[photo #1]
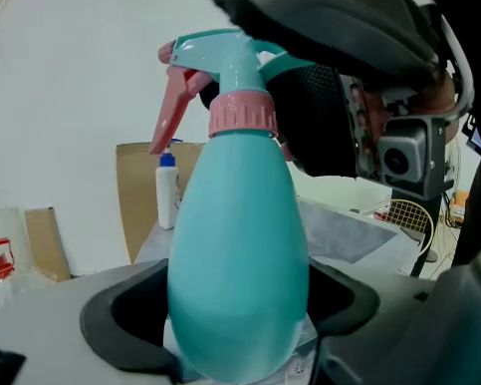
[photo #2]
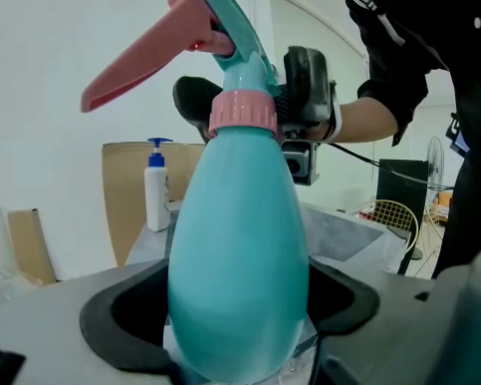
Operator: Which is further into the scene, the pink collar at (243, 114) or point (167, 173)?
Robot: Point (167, 173) is farther.
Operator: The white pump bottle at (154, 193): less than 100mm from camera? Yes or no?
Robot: no
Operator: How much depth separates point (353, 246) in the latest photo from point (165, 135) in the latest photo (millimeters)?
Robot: Approximately 170mm.
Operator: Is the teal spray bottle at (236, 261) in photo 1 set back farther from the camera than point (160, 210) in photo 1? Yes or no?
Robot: no
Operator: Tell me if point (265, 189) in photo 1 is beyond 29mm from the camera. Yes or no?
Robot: yes
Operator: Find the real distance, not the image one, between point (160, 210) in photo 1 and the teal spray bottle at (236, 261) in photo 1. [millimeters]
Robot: It comes to 255mm.
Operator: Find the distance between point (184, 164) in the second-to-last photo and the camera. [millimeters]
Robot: The camera is 527mm from point (184, 164) in the second-to-last photo.
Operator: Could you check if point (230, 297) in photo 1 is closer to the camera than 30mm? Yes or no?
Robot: no
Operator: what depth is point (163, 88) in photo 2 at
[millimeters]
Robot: 460mm or so.
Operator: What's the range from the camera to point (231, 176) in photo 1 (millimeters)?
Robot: Approximately 65mm.
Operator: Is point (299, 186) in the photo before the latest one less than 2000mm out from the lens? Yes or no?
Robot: yes
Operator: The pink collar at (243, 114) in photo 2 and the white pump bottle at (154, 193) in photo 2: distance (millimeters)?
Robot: 230mm or so.
